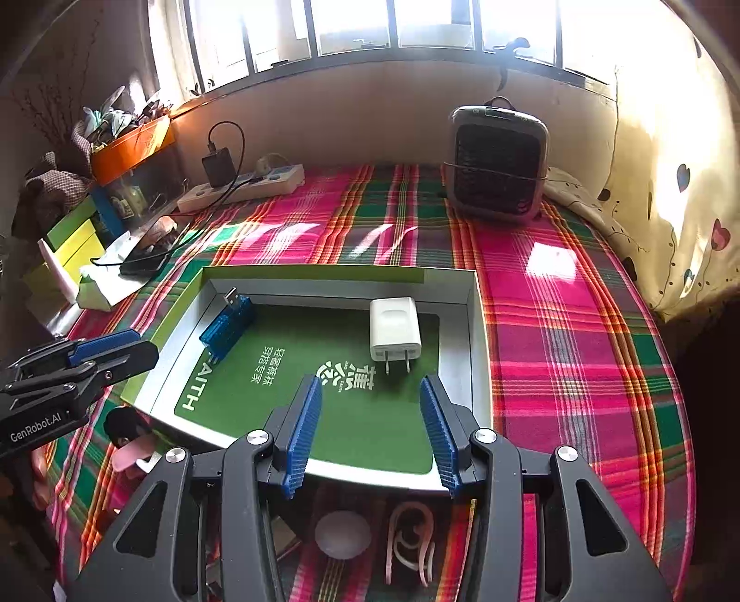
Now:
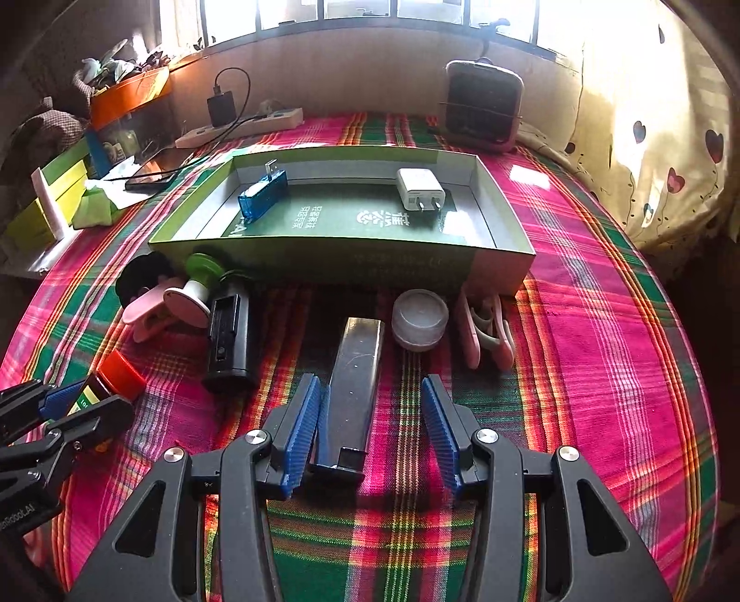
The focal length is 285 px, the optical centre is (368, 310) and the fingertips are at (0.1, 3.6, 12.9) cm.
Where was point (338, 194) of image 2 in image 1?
[305, 329]
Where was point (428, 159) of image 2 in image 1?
[414, 279]
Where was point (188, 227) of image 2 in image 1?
[151, 380]
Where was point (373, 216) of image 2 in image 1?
[335, 373]
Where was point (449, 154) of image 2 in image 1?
[441, 268]
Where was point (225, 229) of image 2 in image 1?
[193, 370]
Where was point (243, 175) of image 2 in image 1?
[219, 285]
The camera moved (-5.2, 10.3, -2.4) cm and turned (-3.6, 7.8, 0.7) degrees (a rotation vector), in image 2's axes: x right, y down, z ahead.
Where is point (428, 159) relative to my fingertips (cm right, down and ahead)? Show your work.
Same point in image 1: (414, 279)
Lens distortion: too large to triangulate
Depth by eye ≈ 23.4 cm
Right of the camera ≈ 5.7 cm
Down from the camera ≈ -14.0 cm
Offset = (right, down, depth) - fingertips = (5.7, -14.0, 23.4) - (0.1, 3.6, 12.9) = (5.6, -17.6, 10.5) cm
Would the fingertips close on that exact spot? no
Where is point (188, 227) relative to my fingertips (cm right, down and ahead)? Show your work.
Same point in image 1: (151, 380)
Lens distortion: too large to triangulate
Depth by eye ≈ 18.7 cm
Right of the camera ≈ -14.3 cm
Down from the camera ≈ -6.6 cm
Offset = (right, down, depth) - fingertips = (-14.3, -6.6, 18.7) - (0.1, 3.6, 12.9) = (-14.4, -10.2, 5.8) cm
Would the fingertips close on that exact spot? no
